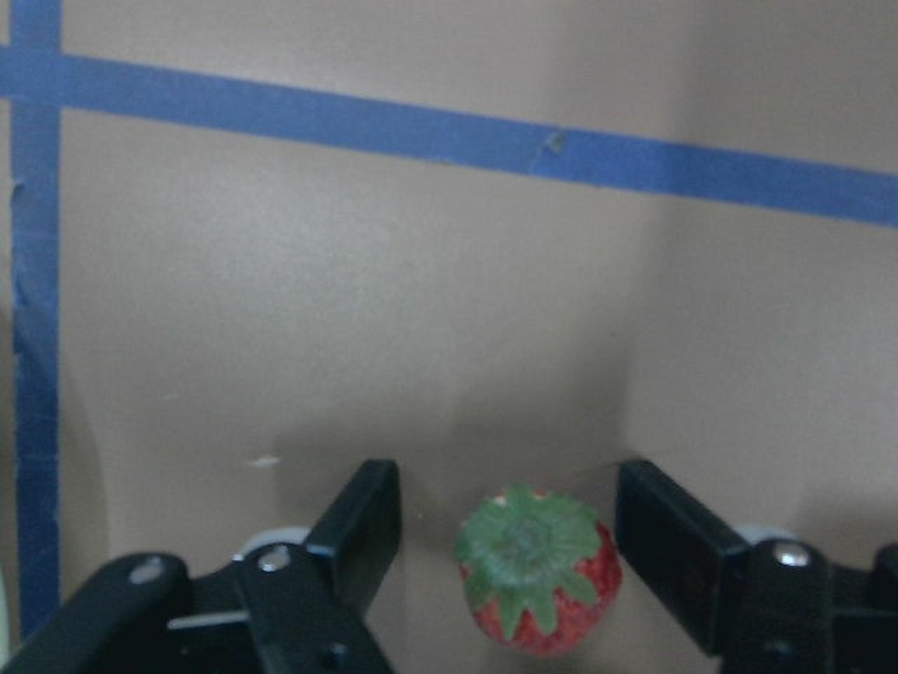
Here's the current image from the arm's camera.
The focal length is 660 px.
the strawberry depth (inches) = 4.8
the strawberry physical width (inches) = 1.2
